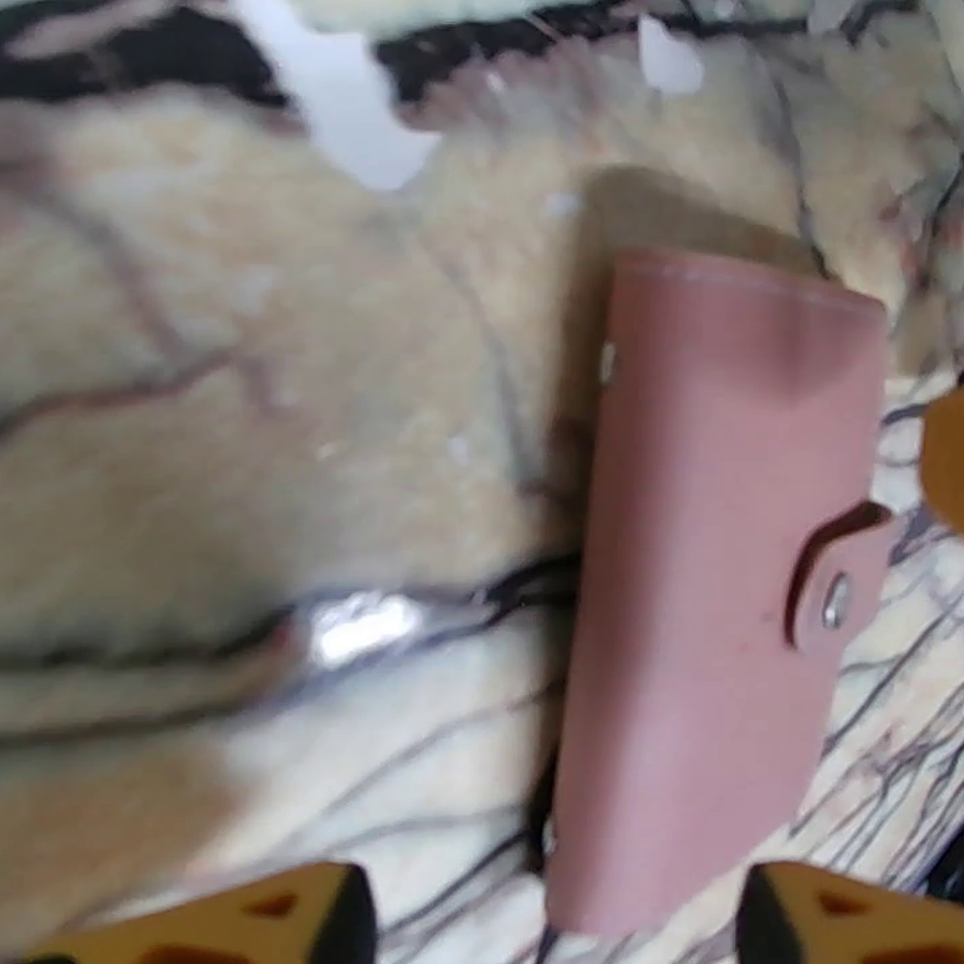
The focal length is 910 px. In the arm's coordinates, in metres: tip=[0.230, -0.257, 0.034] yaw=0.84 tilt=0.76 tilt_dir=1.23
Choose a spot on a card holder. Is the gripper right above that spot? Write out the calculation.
Card holder: pixel (737, 543)
Going straight down, the gripper lands at: (366, 767)
Error right in the image ≈ 0.050 m
Error up in the image ≈ 0.026 m
Image right, in the arm's axes = (cos(yaw), sin(yaw)) = (cos(0.84), sin(0.84)) = (0.667, 0.745)
Image up, in the arm's axes = (-sin(yaw), cos(yaw)) = (-0.745, 0.667)
Move = error right × image right + error up × image up = 0.050 × (0.667, 0.745) + 0.026 × (-0.745, 0.667) = (0.014, 0.055) m
Goal = tip + move = (0.230, -0.257) + (0.014, 0.055) = (0.244, -0.202) m
Distance to move = √(0.014² + 0.055²) = 0.057 m
Lined up (within 0.02 m)? 0.057 ≥ 0.02, so no
